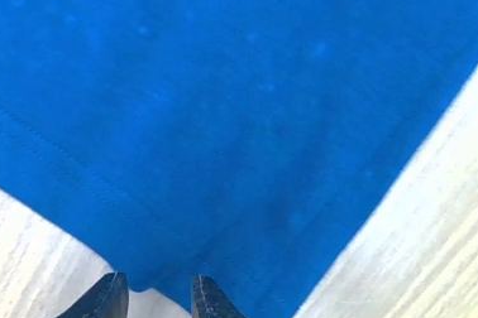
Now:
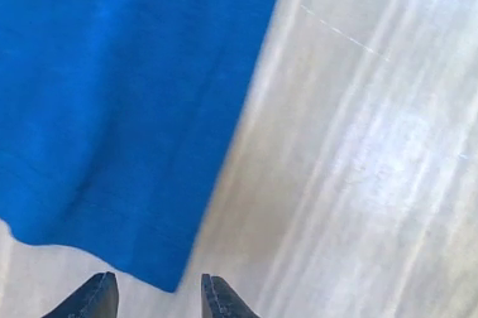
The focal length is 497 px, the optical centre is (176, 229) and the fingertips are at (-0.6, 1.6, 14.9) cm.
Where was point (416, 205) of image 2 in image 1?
out of view
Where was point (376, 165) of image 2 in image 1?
out of view
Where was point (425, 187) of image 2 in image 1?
out of view
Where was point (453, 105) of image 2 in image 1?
out of view
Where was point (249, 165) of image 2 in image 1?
[358, 261]
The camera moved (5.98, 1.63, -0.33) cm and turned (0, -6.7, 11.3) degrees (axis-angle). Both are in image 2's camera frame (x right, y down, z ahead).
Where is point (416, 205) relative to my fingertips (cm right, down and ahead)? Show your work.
In image 1: out of view, so can't triangulate
Depth ≈ 16.0 cm
Right of the camera = (x − centre x) × depth / focal length = (416 − 176) × 16.0 / 497 = 7.7 cm
Down from the camera = (y − centre y) × depth / focal length = (205 − 229) × 16.0 / 497 = -0.8 cm
From the fingertips = (right, down, depth) − fingertips = (7.7, -0.8, 16.0) − (-0.6, 1.6, 14.9) = (8.3, -2.4, 1.1) cm
Between the fingers? no
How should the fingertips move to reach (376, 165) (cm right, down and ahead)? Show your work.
In image 1: out of view, so can't triangulate
Depth ≈ 15.8 cm
Right of the camera = (x − centre x) × depth / focal length = (376 − 176) × 15.8 / 497 = 6.4 cm
Down from the camera = (y − centre y) × depth / focal length = (165 − 229) × 15.8 / 497 = -2.0 cm
From the fingertips = (right, down, depth) − fingertips = (6.4, -2.0, 15.8) − (-0.6, 1.6, 14.9) = (7.0, -3.6, 0.9) cm
Between the fingers? no
